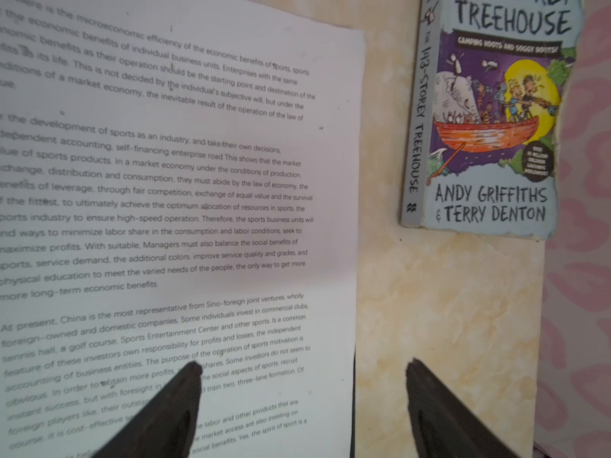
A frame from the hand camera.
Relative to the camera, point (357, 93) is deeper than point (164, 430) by 0.11 meters.
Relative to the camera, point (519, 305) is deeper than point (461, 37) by 0.08 meters.
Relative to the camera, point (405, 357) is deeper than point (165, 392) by 0.13 meters.
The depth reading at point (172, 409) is 0.07 meters.
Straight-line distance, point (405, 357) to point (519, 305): 0.15 meters.
